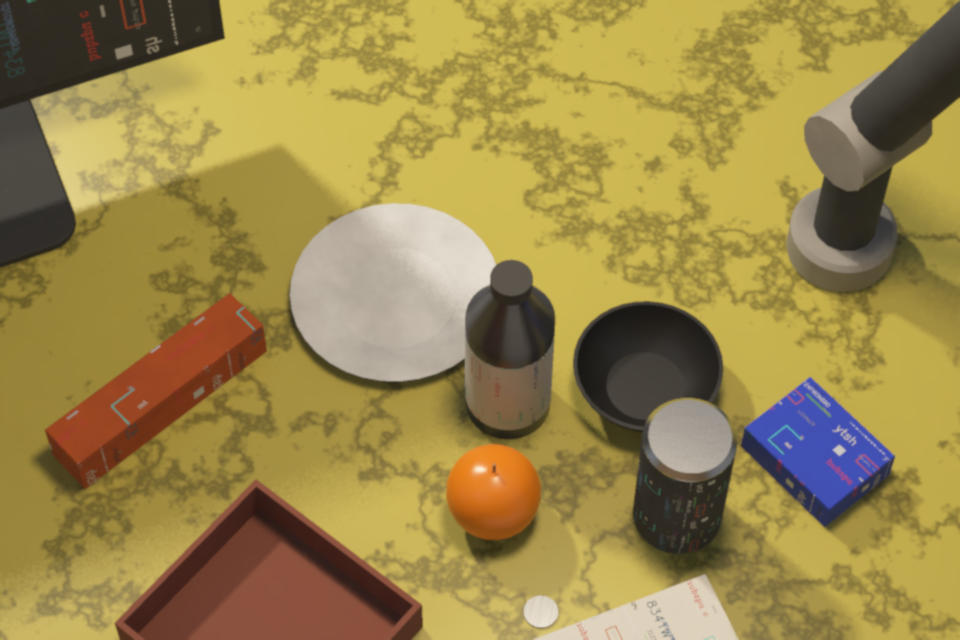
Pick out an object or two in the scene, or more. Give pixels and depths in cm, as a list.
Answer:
- coin [540, 612]: 166.1 cm
- can [683, 475]: 158.6 cm

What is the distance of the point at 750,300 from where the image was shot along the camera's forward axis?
1.804m

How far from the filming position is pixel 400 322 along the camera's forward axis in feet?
5.865

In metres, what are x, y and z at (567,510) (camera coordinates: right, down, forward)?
(0.065, 0.141, 1.707)

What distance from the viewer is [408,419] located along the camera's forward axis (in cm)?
174.7

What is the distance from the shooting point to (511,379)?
166.2 cm

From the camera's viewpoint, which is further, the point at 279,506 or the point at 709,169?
the point at 709,169

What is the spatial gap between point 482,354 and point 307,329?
185 mm

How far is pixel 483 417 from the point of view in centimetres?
172.1

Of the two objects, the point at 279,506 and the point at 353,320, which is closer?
the point at 279,506

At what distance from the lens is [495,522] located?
1650mm

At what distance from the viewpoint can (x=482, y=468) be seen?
1653 mm

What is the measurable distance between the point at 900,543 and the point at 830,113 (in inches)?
12.56

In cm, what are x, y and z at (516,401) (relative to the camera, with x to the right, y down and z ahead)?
(2.7, 6.0, 169.0)

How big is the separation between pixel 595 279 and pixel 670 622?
0.308 metres

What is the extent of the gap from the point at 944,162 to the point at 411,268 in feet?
1.457

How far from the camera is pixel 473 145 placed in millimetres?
1882
